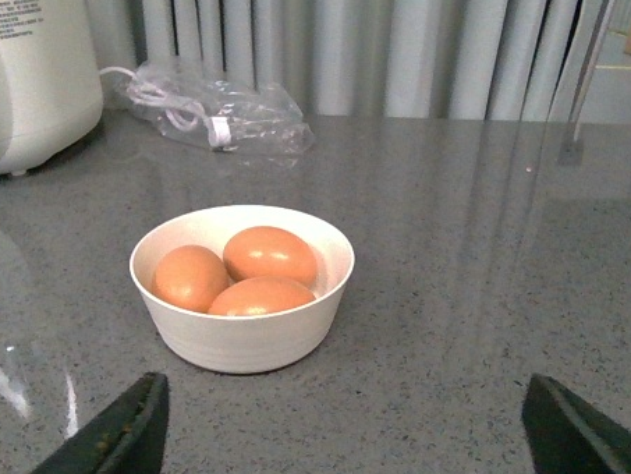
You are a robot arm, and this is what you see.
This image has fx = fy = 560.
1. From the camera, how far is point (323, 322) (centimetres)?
28.1cm or so.
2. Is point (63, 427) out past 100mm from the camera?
yes
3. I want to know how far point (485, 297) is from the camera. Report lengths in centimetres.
The camera is 35.3cm from point (485, 297).
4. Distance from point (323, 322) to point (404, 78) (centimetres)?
Around 49.9cm, point to point.
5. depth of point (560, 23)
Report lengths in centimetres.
Maybe 66.9cm.
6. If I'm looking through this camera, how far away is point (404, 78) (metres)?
Point (404, 78) sits about 0.705m away.
